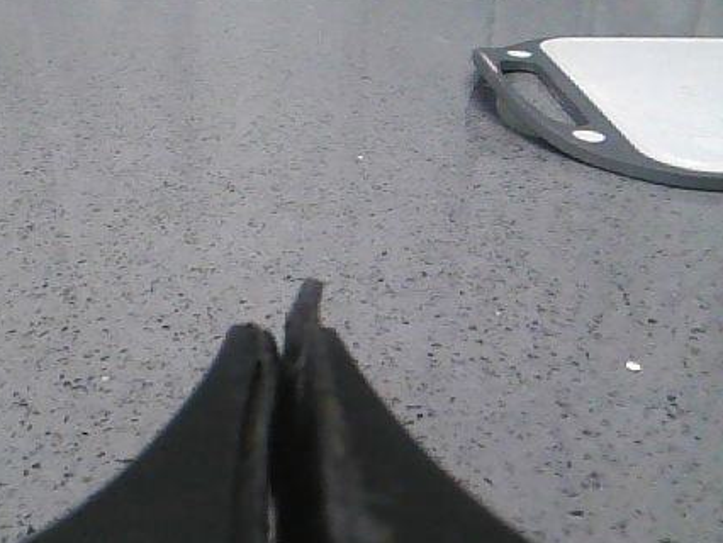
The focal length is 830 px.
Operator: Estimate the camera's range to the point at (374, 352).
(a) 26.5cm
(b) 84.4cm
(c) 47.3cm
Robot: (a) 26.5cm
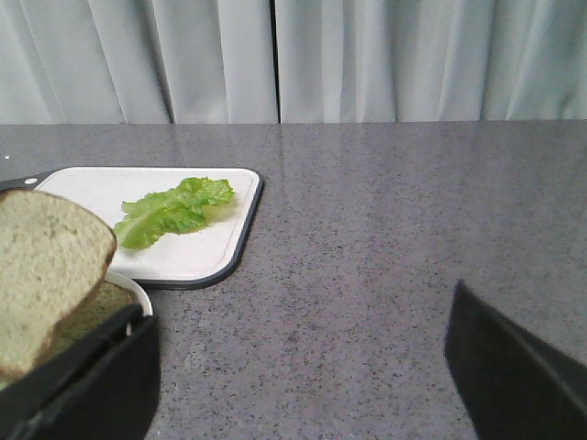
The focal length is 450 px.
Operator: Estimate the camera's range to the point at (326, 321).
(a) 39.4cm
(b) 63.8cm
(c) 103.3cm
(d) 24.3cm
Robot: (a) 39.4cm
